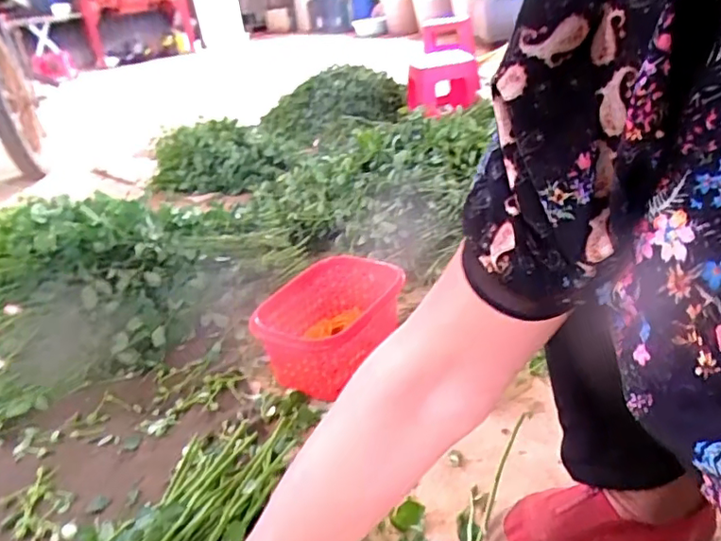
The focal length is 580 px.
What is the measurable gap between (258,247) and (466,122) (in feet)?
2.06

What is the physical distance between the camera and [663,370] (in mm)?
251

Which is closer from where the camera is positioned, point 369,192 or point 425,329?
point 425,329

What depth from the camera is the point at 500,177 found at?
0.28 meters

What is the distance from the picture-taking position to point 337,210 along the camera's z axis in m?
1.35

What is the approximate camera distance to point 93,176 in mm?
2258

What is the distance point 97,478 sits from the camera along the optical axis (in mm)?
787

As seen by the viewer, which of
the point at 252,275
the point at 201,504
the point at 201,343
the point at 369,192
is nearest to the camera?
the point at 201,504

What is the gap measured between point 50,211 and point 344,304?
58.7 centimetres

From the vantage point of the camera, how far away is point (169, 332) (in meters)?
1.07

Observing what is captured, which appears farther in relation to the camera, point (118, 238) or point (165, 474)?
point (118, 238)

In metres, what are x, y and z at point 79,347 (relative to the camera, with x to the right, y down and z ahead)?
(-0.478, 0.131, 0.995)

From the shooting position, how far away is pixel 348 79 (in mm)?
2442

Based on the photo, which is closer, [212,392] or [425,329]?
[425,329]

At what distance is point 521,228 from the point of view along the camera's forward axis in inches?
10.85

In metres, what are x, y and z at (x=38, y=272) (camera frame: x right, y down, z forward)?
(-0.538, 0.004, 0.976)

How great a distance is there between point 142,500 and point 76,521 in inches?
3.02

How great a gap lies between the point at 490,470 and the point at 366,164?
0.92 meters

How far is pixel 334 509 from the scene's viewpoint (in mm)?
384

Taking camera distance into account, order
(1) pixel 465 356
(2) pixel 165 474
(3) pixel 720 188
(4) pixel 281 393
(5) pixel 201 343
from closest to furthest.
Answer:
(3) pixel 720 188, (1) pixel 465 356, (2) pixel 165 474, (4) pixel 281 393, (5) pixel 201 343

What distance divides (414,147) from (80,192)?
5.152 feet

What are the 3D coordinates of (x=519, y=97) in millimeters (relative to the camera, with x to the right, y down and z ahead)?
(66, -72, 239)

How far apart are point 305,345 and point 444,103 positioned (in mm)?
1786
